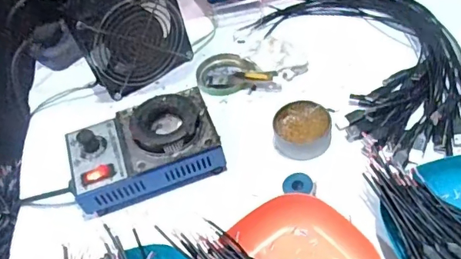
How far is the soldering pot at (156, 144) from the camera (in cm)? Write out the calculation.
Edge pixels: (69, 186), (217, 133)
Actual span ≈ 16.9 cm
Span in pixels = √((217 - 69)² + (186 - 133)²) = 157 px
Focal length ≈ 480 px
Distance from the camera = focal length × actual span / span in pixels = 480 × 16.9 / 157 = 51.7 cm
